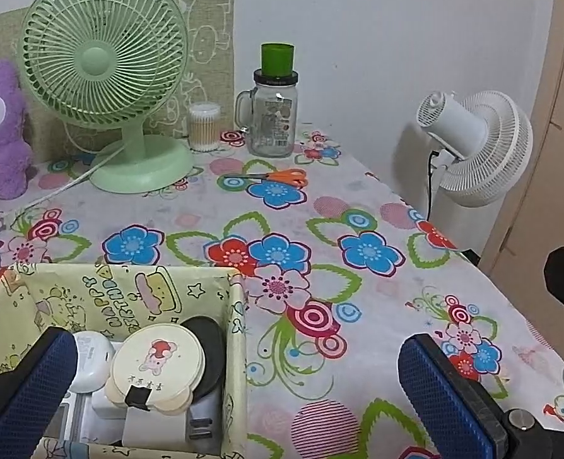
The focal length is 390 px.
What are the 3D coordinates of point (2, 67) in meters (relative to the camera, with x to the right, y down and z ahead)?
(-0.432, -0.256, 0.454)

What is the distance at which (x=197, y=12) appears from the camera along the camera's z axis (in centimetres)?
57.9

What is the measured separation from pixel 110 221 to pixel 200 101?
284mm

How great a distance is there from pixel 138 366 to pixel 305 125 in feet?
2.023

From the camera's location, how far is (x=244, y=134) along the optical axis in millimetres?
718

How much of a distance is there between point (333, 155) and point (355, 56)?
261 mm

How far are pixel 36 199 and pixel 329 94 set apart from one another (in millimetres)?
605

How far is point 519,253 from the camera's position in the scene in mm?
1270

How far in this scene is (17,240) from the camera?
1.402ft

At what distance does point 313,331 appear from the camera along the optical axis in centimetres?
36.2

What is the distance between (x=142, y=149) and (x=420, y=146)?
740 mm

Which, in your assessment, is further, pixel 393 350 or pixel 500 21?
pixel 500 21

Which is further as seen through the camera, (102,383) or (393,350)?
(393,350)

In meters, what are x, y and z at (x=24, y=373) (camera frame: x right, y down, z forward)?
(-0.063, 0.037, 0.077)

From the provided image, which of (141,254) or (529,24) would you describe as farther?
(529,24)

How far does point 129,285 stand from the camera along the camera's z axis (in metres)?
0.281

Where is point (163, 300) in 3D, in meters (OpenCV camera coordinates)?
(-0.092, 0.057, 0.291)

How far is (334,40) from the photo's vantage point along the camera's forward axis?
2.355 ft

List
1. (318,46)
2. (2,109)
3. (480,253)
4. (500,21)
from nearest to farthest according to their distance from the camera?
(2,109) → (318,46) → (500,21) → (480,253)

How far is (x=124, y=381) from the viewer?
25.0cm

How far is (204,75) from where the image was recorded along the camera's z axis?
2.144 feet

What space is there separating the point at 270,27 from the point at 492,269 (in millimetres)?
1269

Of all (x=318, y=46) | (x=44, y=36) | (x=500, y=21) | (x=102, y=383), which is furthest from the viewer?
(x=500, y=21)
